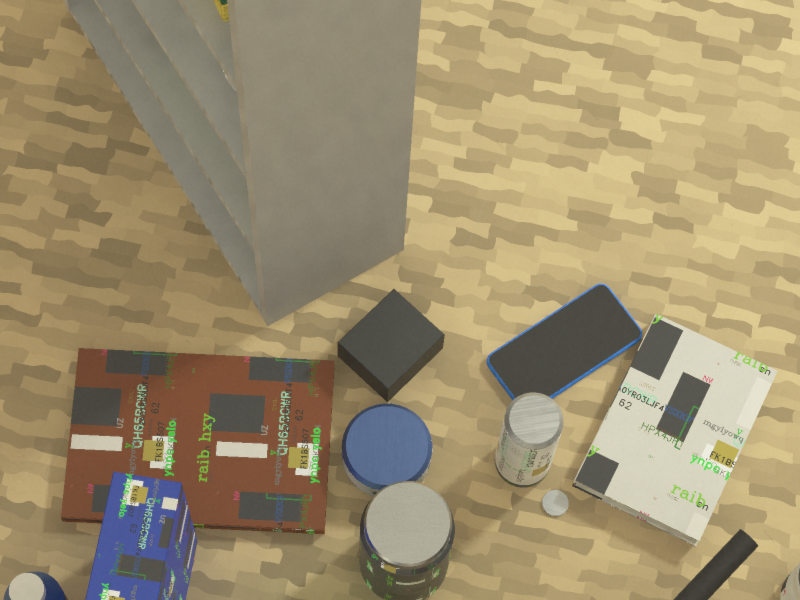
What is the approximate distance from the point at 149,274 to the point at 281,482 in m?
0.25

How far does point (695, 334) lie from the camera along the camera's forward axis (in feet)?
6.49

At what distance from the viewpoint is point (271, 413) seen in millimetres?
1946

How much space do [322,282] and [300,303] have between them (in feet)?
0.11

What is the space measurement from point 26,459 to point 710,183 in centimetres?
72.7

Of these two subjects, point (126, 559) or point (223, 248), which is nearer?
point (126, 559)

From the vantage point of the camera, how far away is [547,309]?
6.578 feet

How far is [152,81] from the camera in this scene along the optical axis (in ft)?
6.20

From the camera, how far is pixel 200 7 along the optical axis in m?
1.55

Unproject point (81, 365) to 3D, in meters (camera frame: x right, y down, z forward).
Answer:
(-0.304, 0.063, 1.959)

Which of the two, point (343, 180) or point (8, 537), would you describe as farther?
point (8, 537)

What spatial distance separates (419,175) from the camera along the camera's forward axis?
2053 mm

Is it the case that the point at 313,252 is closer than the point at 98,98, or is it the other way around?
the point at 313,252

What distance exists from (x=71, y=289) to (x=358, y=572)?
15.64 inches

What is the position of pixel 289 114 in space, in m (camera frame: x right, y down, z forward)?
(-0.086, -0.145, 1.600)

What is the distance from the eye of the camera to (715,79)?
6.889ft

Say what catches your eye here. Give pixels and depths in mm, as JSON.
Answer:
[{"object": "jar", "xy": [405, 541], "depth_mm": 1774}, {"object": "phone", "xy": [565, 345], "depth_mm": 1983}]

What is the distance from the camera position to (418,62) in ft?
6.88
